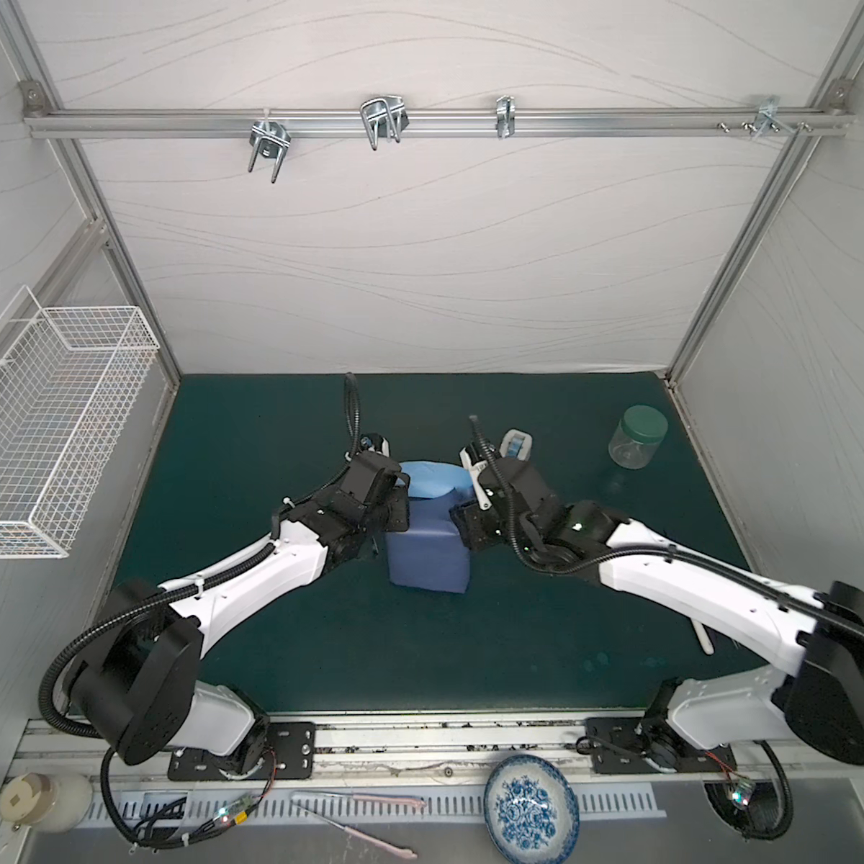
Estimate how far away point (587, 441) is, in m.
1.09
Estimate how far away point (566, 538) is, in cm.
57.8
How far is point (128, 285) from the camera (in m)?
1.05
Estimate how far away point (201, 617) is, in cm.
45.4
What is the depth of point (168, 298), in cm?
110.4
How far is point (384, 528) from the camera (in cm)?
74.7
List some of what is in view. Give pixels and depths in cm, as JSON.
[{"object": "green lid clear jar", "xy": [636, 443], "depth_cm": 102.7}]
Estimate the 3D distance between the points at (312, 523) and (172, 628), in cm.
19.9
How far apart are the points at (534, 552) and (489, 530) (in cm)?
11.2
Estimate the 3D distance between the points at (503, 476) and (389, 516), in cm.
22.3
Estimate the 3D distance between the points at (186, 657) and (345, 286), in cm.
83.2
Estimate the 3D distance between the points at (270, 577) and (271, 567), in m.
0.01
